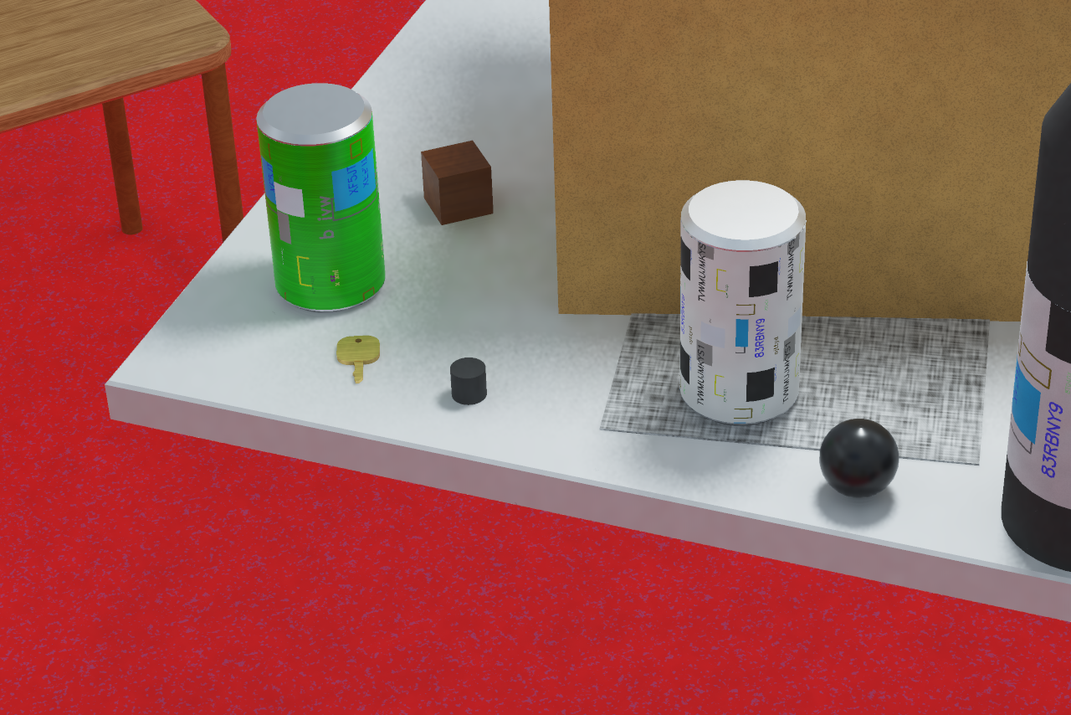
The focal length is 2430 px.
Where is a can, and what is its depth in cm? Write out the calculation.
Position in the image: (322, 197)
Edges: (310, 84), (336, 311)
Apparent size = √((336 − 310)² + (311 − 84)²) = 228 px
Physical size ≈ 13.3 cm
Distance = focal length × physical size / apparent size = 2430 × 13.3 / 228 = 141.8 cm
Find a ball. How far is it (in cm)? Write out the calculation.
Position in the image: (858, 458)
Edges: (819, 458), (899, 458)
Apparent size = 899 − 819 = 80 px
Physical size ≈ 4.1 cm
Distance = focal length × physical size / apparent size = 2430 × 4.1 / 80 = 124.5 cm
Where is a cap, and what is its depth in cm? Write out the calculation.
Position in the image: (468, 381)
Edges: (467, 357), (469, 404)
Apparent size = √((469 − 467)² + (404 − 357)²) = 47 px
Physical size ≈ 2.6 cm
Distance = focal length × physical size / apparent size = 2430 × 2.6 / 47 = 134.4 cm
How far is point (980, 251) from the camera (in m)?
1.380
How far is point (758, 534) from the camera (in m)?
1.280
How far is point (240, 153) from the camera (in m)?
3.407
